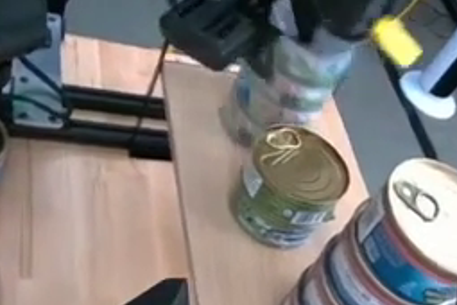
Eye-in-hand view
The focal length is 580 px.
For this image, determine the depth of the lid located at (447, 216). Use mm. A rough figure will do. Answer in JSON.
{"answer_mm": 352}
How much is the distance from the green-labelled tin located at (291, 189) to the lid located at (447, 216), in mm? A rough figure will do. Answer in JSON.
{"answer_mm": 140}
Let me know whether the green-labelled tin located at (291, 189) exceeds 150 millimetres in width. Answer in JSON.
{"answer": false}
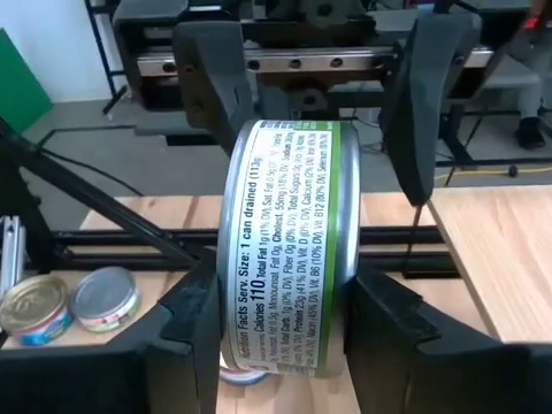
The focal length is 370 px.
For this image, determine the depth of the tin located at (290, 220). Use mm. A rough figure will do. Answer in JSON.
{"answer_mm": 91}
Let me know whether the tin located at (290, 220) exceeds 70 millimetres in width. Answer in JSON.
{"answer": false}
